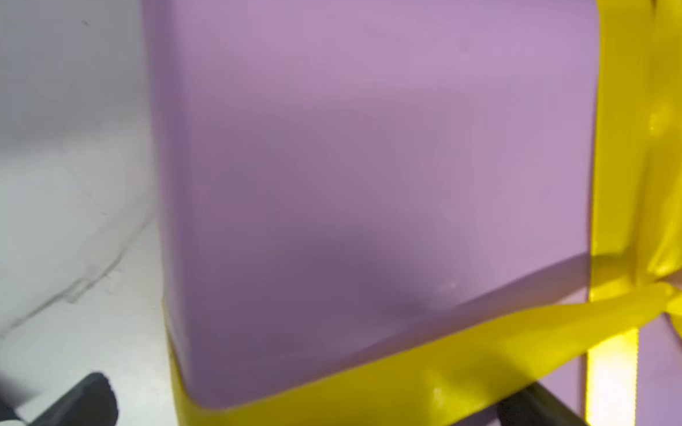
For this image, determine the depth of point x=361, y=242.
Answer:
About 0.079 m.
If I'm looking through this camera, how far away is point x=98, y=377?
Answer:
About 0.087 m.
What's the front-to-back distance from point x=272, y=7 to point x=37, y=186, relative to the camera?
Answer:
About 0.095 m.
